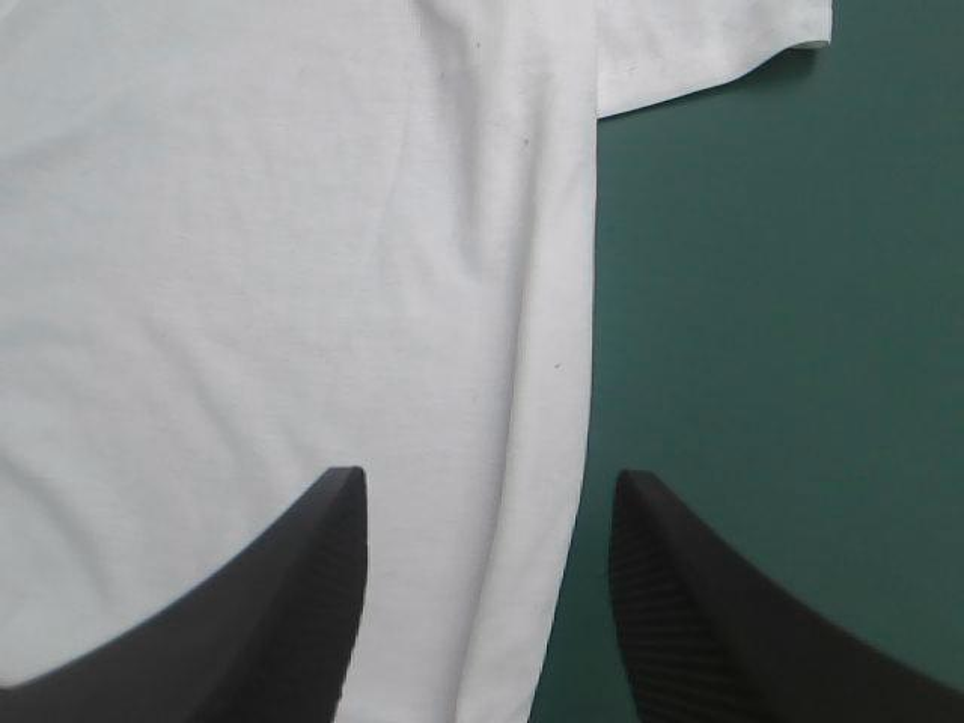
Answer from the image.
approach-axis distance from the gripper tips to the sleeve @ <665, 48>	29.4 centimeters
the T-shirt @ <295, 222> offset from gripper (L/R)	Left 9.2 centimeters
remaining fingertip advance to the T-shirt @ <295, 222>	25.4 centimeters
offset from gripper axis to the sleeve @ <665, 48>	Right 8.9 centimeters, then up 7.1 centimeters
